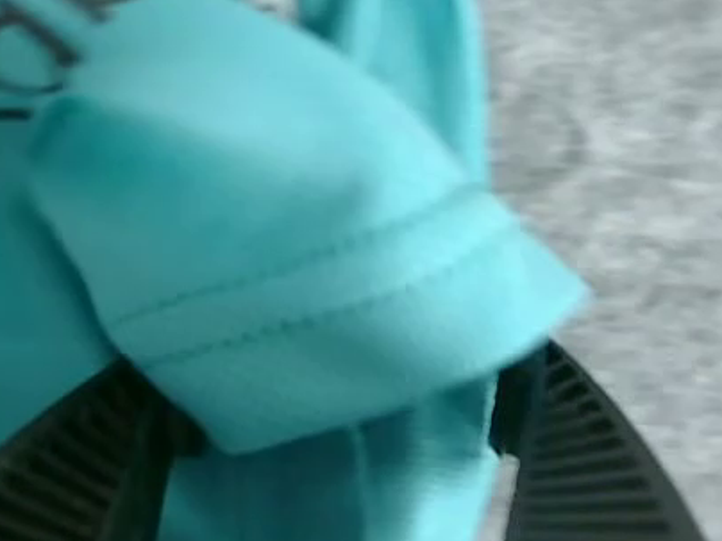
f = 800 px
**Question:** Tell me how far into the scene the point at (74, 290) sits, measured from the camera. Use millimeters.
**Answer:** 122

**Question:** Figure out the depth difference between the point at (610, 249) and the closer point at (374, 240)
Use millimeters.
**Answer:** 28

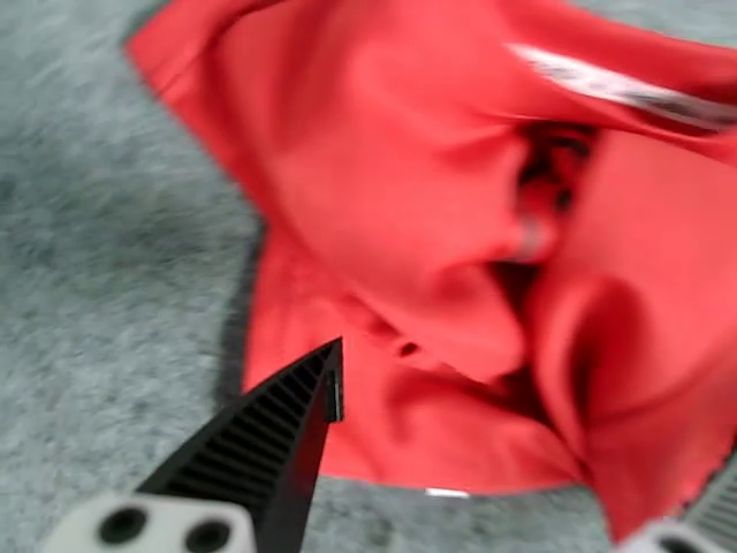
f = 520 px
**Question:** Tell me how far into the scene the point at (20, 499) sits, measured from the camera. Use millimeters.
**Answer:** 169

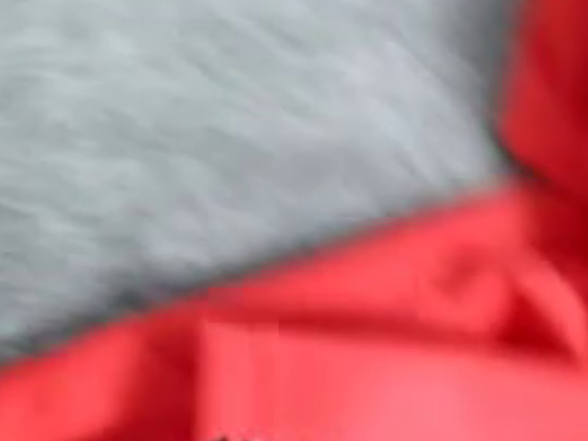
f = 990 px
**Question:** Tell me how far into the scene the point at (525, 159) sits, measured from the camera. Use millimeters.
**Answer:** 233

